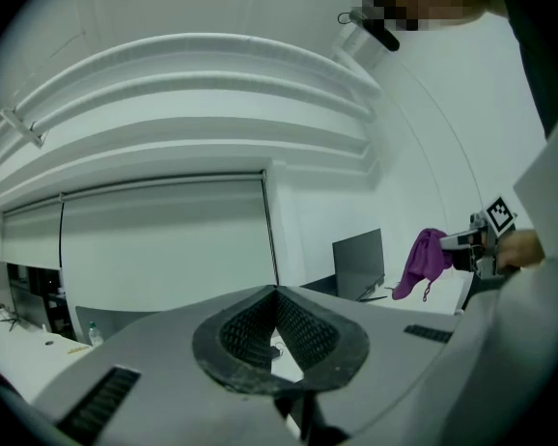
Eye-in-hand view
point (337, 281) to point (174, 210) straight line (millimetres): 1017
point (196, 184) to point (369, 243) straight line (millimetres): 1194
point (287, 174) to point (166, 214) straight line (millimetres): 827
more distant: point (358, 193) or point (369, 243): point (358, 193)
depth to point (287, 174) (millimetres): 905
